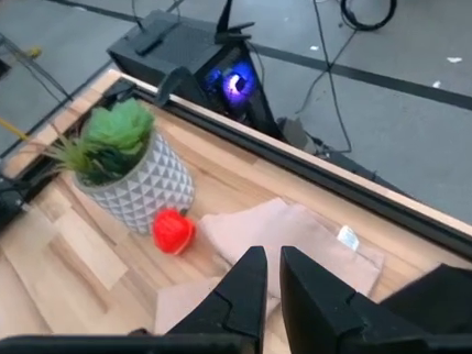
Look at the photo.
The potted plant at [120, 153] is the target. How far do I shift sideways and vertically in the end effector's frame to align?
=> 0.162 metres to the left, then 0.047 metres down
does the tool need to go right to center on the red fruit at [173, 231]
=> no
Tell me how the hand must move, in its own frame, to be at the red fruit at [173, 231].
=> 0.103 metres to the left, then 0.153 metres down, then 0.340 metres forward
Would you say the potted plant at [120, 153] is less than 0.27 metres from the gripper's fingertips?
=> no
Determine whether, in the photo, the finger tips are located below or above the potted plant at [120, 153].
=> below
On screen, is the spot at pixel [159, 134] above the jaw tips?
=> yes
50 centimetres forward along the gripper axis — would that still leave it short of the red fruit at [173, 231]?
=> no
